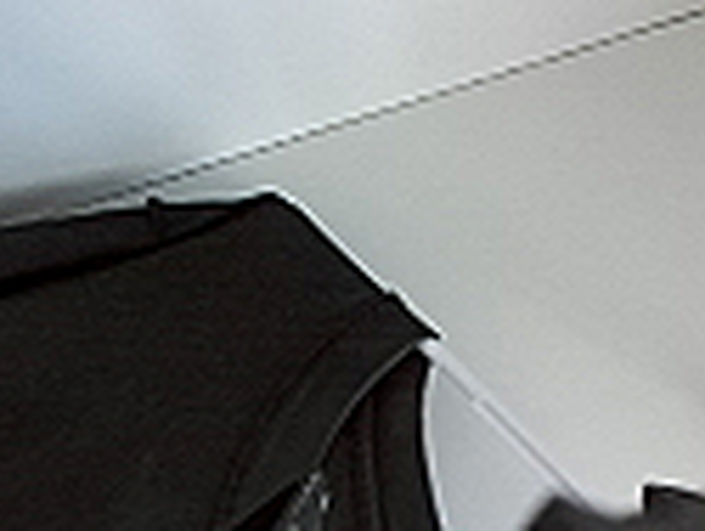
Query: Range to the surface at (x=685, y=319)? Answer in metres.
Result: 0.275 metres
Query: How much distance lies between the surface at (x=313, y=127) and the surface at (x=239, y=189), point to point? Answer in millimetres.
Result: 60 millimetres
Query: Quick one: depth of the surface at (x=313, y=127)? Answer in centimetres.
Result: 32.2 centimetres
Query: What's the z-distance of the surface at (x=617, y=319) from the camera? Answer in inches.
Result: 11.0 inches
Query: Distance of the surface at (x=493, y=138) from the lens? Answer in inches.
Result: 12.1 inches
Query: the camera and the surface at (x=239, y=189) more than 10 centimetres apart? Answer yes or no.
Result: Yes
